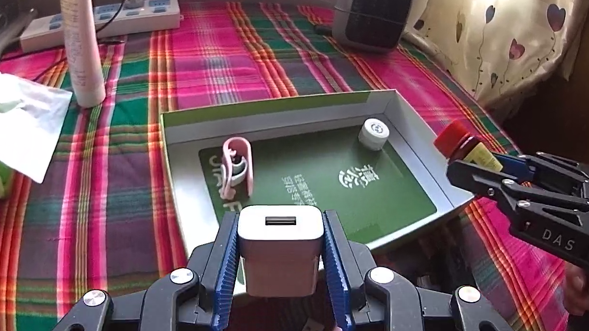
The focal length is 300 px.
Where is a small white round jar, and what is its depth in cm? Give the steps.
Location: (373, 134)
Edge pixels: (361, 126), (386, 142)
Size in the image = √((386 − 361)² + (142 − 126)²) = 30 px
Physical size ≈ 2.8 cm
Depth = focal length × physical size ÷ size in the image = 300 × 2.8 ÷ 30 = 28.0 cm
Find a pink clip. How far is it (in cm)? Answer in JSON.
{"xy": [236, 165], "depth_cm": 21.9}
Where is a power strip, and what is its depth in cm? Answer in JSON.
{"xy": [111, 21], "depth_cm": 33.9}
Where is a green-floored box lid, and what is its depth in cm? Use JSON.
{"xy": [418, 124], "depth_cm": 27.8}
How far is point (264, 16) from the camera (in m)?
0.47
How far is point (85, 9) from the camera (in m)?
0.19
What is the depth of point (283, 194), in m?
0.22
